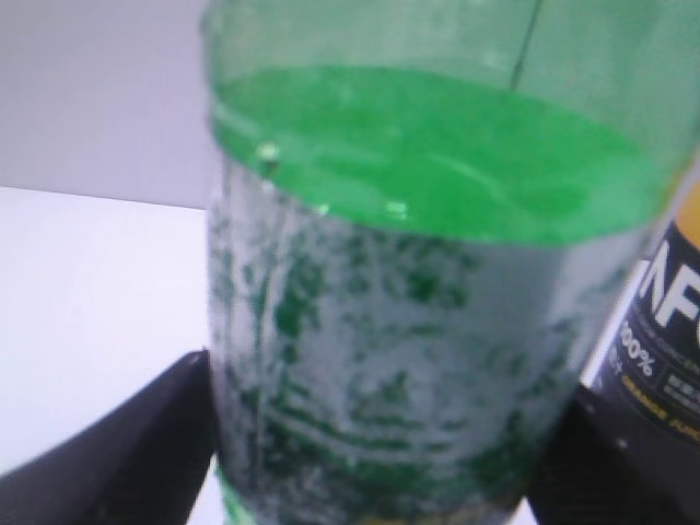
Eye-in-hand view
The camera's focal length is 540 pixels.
Input: How much distance separates the camera from the spot at pixel (208, 392)?
Output: 11.0 cm
Input: What's the distance to the spot at pixel (142, 322) from the camera position?
Output: 24.6 cm
Input: Straight-line distance, the spot at pixel (208, 392) to the spot at pixel (142, 322)?
Output: 15.2 cm
